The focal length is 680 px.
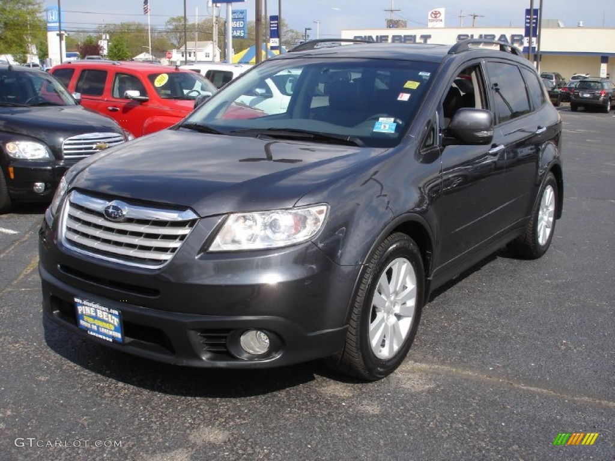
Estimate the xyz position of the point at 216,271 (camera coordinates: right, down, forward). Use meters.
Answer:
(-0.40, 0.18, 2.99)

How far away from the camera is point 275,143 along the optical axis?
392cm

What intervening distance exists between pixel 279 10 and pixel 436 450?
1615 inches

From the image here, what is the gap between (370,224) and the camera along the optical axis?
3.32 metres

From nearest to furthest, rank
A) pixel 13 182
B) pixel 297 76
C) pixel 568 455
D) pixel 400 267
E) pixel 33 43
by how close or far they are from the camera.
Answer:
pixel 568 455 < pixel 400 267 < pixel 297 76 < pixel 13 182 < pixel 33 43

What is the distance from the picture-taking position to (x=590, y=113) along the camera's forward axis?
120 feet

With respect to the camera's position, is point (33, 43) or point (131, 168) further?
point (33, 43)

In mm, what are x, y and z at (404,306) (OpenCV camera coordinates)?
(534, 418, 3766)

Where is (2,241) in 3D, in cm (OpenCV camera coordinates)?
(-292, 11, 656)

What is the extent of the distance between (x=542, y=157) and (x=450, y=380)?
2782 millimetres

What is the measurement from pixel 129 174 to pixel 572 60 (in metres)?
68.8

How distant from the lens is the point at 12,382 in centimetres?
354

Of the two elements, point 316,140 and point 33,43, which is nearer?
point 316,140

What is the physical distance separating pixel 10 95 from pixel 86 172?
5.72 meters

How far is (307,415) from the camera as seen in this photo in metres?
3.26

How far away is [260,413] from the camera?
3.28 meters

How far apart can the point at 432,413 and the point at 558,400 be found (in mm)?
706

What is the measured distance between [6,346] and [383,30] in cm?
7152

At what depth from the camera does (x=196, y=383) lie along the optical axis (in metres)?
3.57

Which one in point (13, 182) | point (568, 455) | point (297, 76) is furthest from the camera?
point (13, 182)

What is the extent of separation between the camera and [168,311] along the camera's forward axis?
305 cm

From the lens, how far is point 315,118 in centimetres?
430

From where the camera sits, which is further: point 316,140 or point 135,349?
point 316,140
